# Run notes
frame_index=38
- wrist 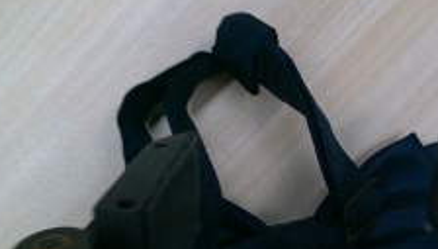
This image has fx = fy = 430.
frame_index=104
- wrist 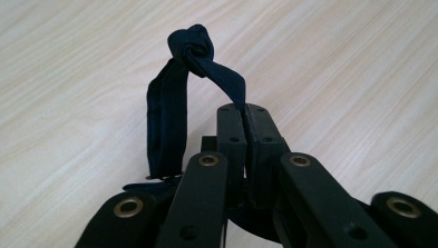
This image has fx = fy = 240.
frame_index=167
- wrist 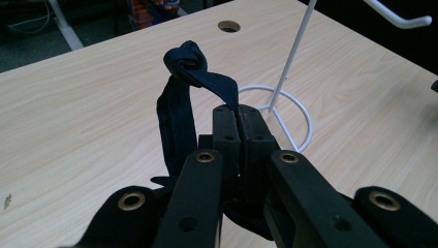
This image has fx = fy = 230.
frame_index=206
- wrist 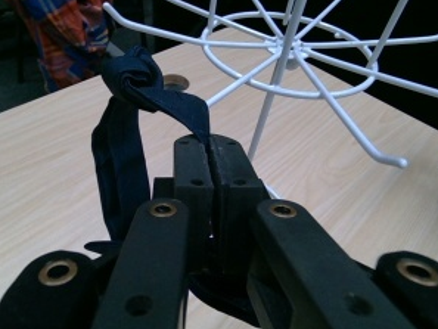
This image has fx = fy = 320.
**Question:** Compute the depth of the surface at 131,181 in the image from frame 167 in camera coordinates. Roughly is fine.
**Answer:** 263 millimetres

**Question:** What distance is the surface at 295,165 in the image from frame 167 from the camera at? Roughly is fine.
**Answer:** 72 millimetres

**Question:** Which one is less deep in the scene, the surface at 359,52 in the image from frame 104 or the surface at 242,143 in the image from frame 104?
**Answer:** the surface at 242,143 in the image from frame 104

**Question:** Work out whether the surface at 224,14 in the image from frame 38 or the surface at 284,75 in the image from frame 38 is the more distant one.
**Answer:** the surface at 224,14 in the image from frame 38

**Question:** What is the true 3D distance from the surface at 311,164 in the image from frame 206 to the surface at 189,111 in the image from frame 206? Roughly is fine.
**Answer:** 333 millimetres

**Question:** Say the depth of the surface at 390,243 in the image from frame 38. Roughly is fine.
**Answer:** 121 millimetres

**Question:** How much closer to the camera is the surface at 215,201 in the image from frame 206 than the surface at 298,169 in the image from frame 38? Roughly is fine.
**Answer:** 52 millimetres

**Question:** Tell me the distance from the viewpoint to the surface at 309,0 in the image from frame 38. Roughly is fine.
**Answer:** 153 millimetres

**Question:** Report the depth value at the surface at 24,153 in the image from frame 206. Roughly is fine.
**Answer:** 357 millimetres

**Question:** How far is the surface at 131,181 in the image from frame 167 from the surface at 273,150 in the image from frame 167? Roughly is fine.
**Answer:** 224 millimetres

